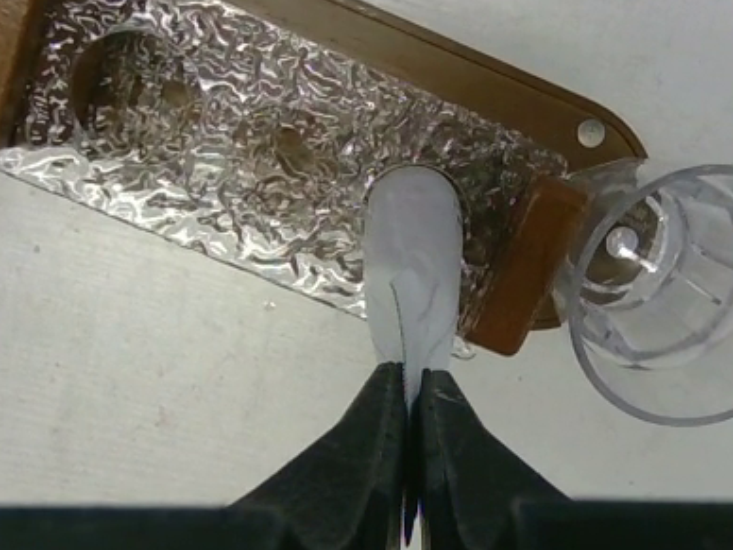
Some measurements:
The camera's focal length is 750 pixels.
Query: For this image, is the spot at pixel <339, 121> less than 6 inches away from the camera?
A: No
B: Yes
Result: A
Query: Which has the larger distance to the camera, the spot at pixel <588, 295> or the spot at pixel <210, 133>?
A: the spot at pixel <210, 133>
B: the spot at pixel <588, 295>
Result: B
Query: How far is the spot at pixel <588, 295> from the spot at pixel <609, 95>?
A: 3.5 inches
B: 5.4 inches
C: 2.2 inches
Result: A
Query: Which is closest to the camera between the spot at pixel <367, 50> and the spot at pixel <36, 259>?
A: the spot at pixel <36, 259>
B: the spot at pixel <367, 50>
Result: B
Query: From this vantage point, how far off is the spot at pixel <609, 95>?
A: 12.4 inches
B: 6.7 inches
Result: A
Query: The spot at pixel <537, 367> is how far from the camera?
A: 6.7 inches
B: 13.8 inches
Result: B
